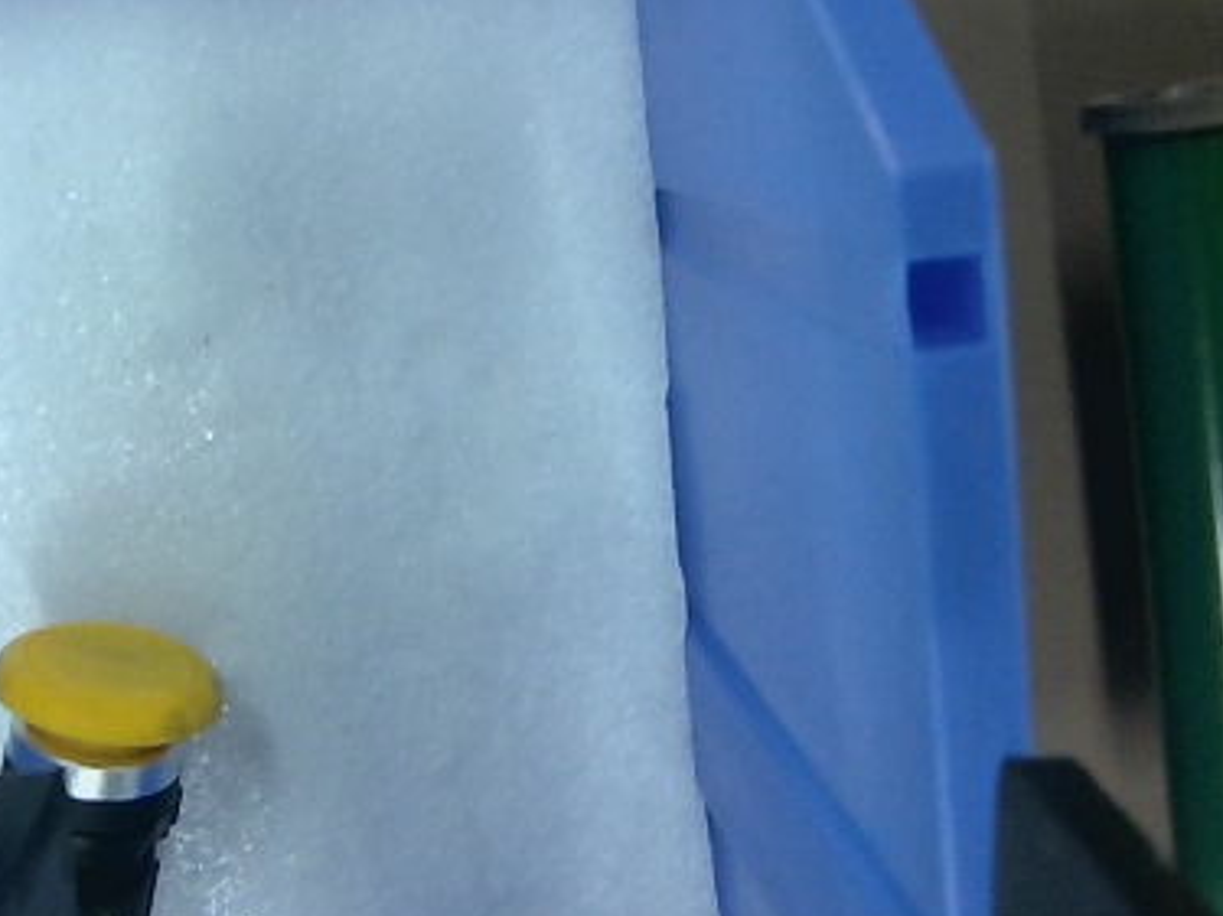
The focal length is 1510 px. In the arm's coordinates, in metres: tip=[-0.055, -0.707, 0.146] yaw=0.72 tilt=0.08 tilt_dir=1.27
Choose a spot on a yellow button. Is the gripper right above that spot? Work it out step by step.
Yellow button: pixel (102, 692)
Where the gripper would land: (434, 531)
Gap right in the picture ≈ -0.056 m
Gap up in the picture ≈ -0.019 m
Picture right, in the arm's axes = (cos(yaw), sin(yaw)) = (cos(0.72), sin(0.72)) = (0.752, 0.659)
Picture up, in the arm's axes = (-sin(yaw), cos(yaw)) = (-0.659, 0.752)
Move = gap right × picture right + gap up × picture up = -0.056 × (0.752, 0.659) + (-0.019) × (-0.659, 0.752) = (-0.030, -0.051) m
New position = tip + move = (-0.055, -0.707) + (-0.030, -0.051) = (-0.085, -0.758) m
Length of the move = √((-0.030)² + (-0.051)²) = 0.059 m
Lined up (within 0.02 m)? 0.059 ≥ 0.02, so no
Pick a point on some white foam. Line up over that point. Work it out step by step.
White foam: pixel (187, 288)
Where the gripper would land: (434, 531)
Gap right in the picture ≈ -0.043 m
Gap up in the picture ≈ 0.045 m
Picture right, in the arm's axes = (cos(yaw), sin(yaw)) = (cos(0.72), sin(0.72)) = (0.752, 0.659)
Picture up, in the arm's axes = (-sin(yaw), cos(yaw)) = (-0.659, 0.752)
Move = gap right × picture right + gap up × picture up = -0.043 × (0.752, 0.659) + 0.045 × (-0.659, 0.752) = (-0.062, 0.006) m
New position = tip + move = (-0.055, -0.707) + (-0.062, 0.006) = (-0.117, -0.701) m
Length of the move = √((-0.062)² + 0.006²) = 0.062 m
Lined up already (within 0.02 m)? 0.062 ≥ 0.02, so no
